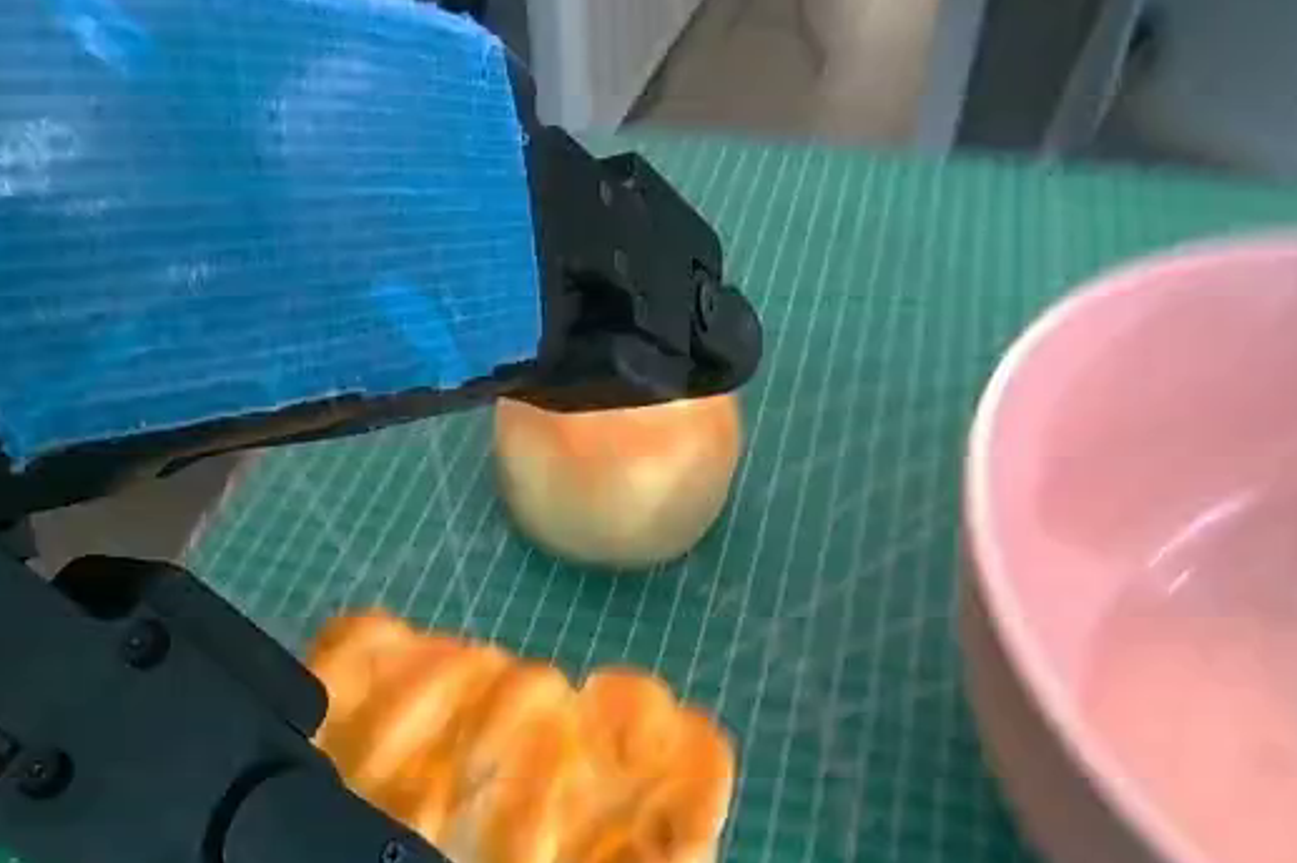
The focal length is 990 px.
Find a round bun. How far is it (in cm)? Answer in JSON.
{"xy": [610, 487], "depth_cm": 27.2}
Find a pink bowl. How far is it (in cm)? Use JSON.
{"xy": [1157, 593], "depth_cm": 26.1}
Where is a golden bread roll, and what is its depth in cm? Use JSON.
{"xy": [573, 799], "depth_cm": 21.0}
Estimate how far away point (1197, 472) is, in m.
0.25
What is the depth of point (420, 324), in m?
0.08
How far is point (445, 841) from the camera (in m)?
0.21
